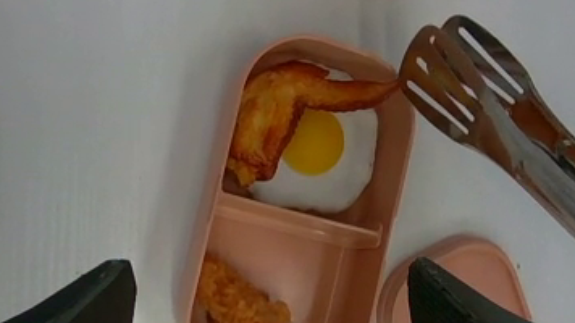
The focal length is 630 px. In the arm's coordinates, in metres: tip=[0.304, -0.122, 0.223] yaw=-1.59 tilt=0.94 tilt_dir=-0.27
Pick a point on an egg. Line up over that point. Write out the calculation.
Egg: pixel (323, 175)
Where the gripper would land: (150, 238)
Gap right in the picture ≈ 0.097 m
Gap up in the picture ≈ 0.036 m
Picture right, in the arm's axes = (cos(yaw), sin(yaw)) = (cos(-1.59), sin(-1.59)) = (-0.019, -1.000)
Picture up, in the arm's axes = (-sin(yaw), cos(yaw)) = (1.000, -0.019)
Move = gap right × picture right + gap up × picture up = 0.097 × (-0.019, -1.000) + 0.036 × (1.000, -0.019) = (0.034, -0.098) m
Target = tip + move = (0.304, -0.122) + (0.034, -0.098) = (0.338, -0.220) m
Distance to move = √(0.034² + (-0.098)²) = 0.104 m
Lined up already (within 0.02 m)? 0.104 ≥ 0.02, so no
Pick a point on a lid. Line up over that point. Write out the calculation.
Lid: pixel (474, 260)
Where the gripper would land: (150, 238)
Gap right in the picture ≈ 0.203 m
Gap up in the picture ≈ -0.017 m
Picture right, in the arm's axes = (cos(yaw), sin(yaw)) = (cos(-1.59), sin(-1.59)) = (-0.019, -1.000)
Picture up, in the arm's axes = (-sin(yaw), cos(yaw)) = (1.000, -0.019)
Move = gap right × picture right + gap up × picture up = 0.203 × (-0.019, -1.000) + (-0.017) × (1.000, -0.019) = (-0.021, -0.203) m
Target = tip + move = (0.304, -0.122) + (-0.021, -0.203) = (0.283, -0.325) m
Distance to move = √((-0.021)² + (-0.203)²) = 0.204 m
Lined up already (within 0.02 m)? 0.204 ≥ 0.02, so no
